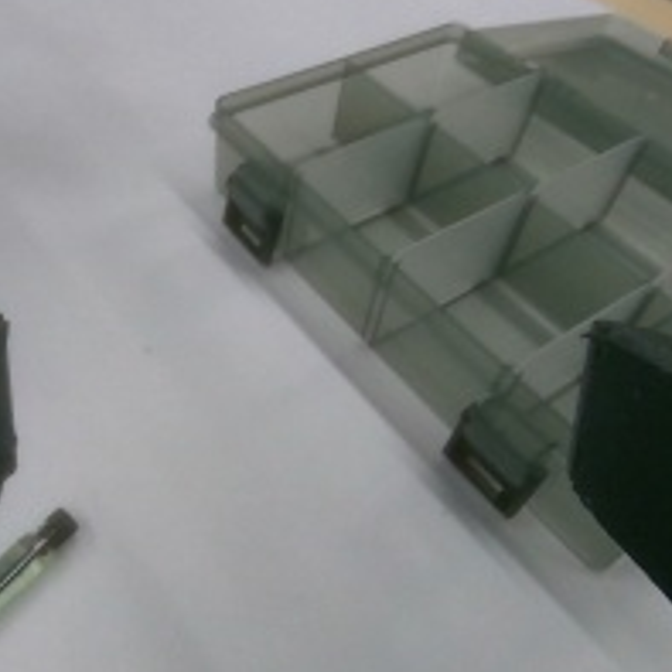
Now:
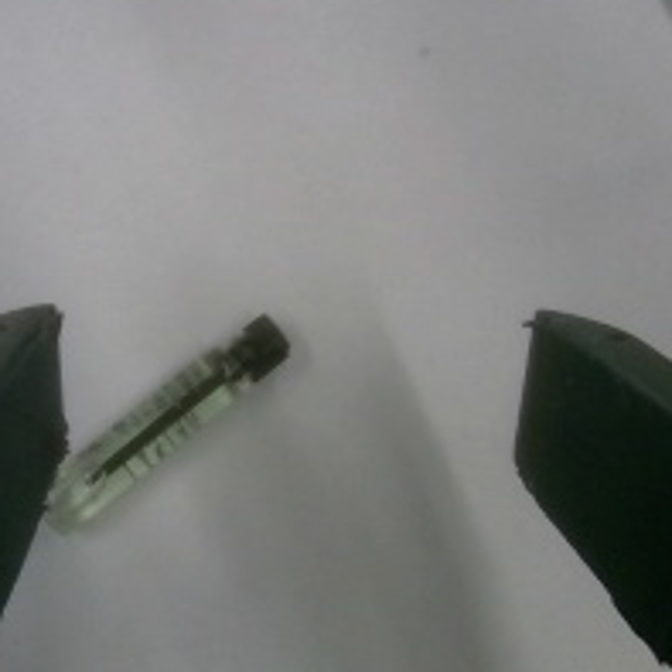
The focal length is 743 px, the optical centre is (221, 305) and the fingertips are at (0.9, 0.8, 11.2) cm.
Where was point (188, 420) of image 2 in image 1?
[10, 588]
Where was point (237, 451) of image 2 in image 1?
[48, 605]
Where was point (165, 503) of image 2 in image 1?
out of view
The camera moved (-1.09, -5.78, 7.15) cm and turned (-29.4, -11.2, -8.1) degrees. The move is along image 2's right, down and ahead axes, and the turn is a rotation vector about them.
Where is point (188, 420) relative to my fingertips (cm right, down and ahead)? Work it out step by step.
Same point in image 1: (10, 588)
Lens distortion: small
Without the rotation = (10, 588) rotated by (29.4, 11.2, 8.1) degrees = (161, 171)
Parallax in y = 171 - 420 = -249 px
Pixels from centre = 171 - 305 = -134 px
Depth = (focal length * move down - pixels from centre * move ahead) / parallax = (743 * (-5.78) - (-134) * 7.15) / (-249) = (-4294.54 - (-958.1)) / (-249) = -3336.44 / (-249) = 13.4 cm
Right of the camera = (x - centre x) * depth / focal length = (188 - 221) * 13.4 / 743 = -0.6 cm
Down from the camera = (y - centre y) * depth / focal length = (420 - 305) * 13.4 / 743 = 2.1 cm
Offset = (right, down, depth) - fingertips = (-0.6, 2.1, 13.4) - (0.9, 0.8, 11.2) = (-1.5, 1.3, 2.2) cm
If I closed now, would that point be between the fingertips? no
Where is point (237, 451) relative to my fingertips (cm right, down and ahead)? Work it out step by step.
Same point in image 1: (48, 605)
Lens distortion: small
Without the rotation = (48, 605) rotated by (29.4, 11.2, 8.1) degrees = (194, 191)
Parallax in y = 191 - 451 = -260 px
Pixels from centre = 191 - 305 = -114 px
Depth = (focal length * move down - pixels from centre * move ahead) / parallax = (743 * (-5.78) - (-114) * 7.15) / (-260) = (-4294.54 - (-815.1)) / (-260) = -3479.44 / (-260) = 13.4 cm
Right of the camera = (x - centre x) * depth / focal length = (237 - 221) * 13.4 / 743 = 0.3 cm
Down from the camera = (y - centre y) * depth / focal length = (451 - 305) * 13.4 / 743 = 2.6 cm
Offset = (right, down, depth) - fingertips = (0.3, 2.6, 13.4) - (0.9, 0.8, 11.2) = (-0.6, 1.8, 2.2) cm
If I closed now, would that point be between the fingertips? no
